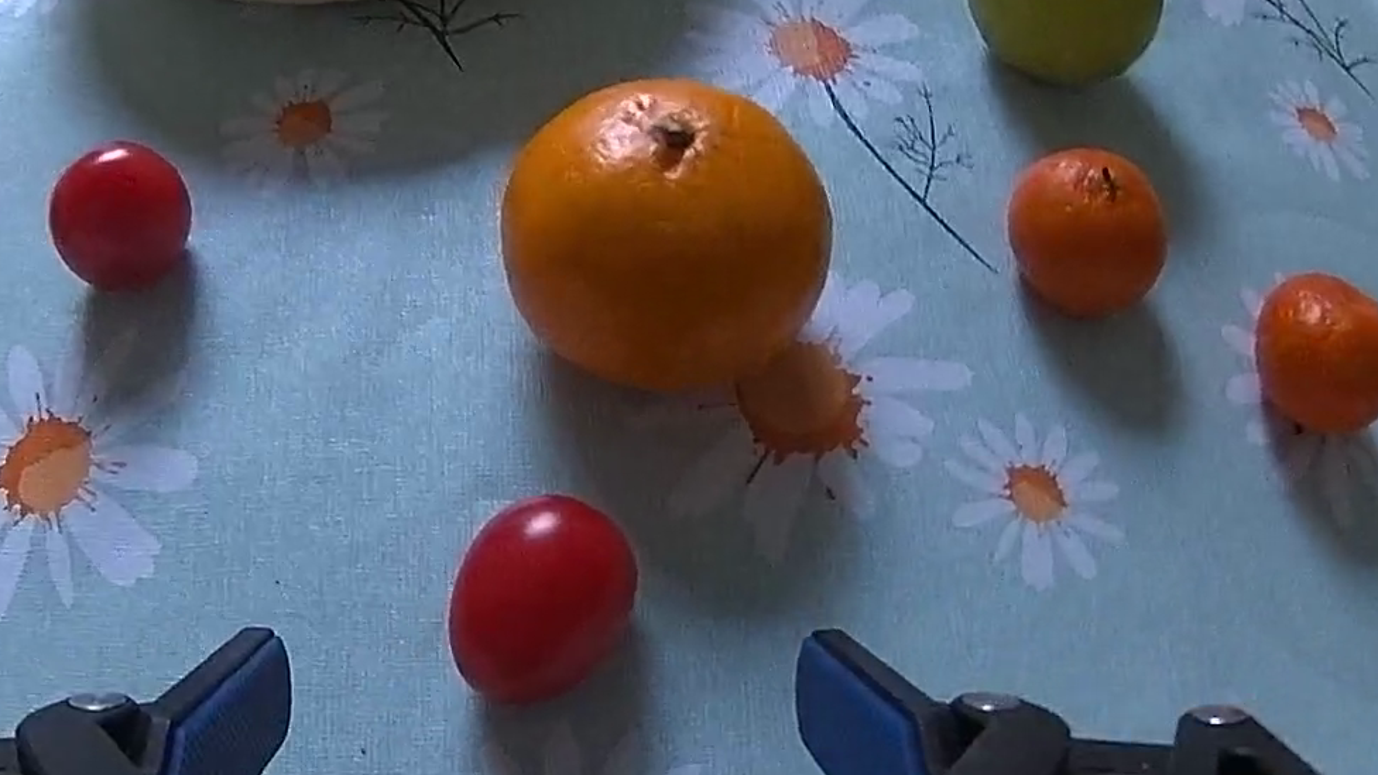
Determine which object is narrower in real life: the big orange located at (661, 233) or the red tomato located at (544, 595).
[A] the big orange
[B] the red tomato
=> B
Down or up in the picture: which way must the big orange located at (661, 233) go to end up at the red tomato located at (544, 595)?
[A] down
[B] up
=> A
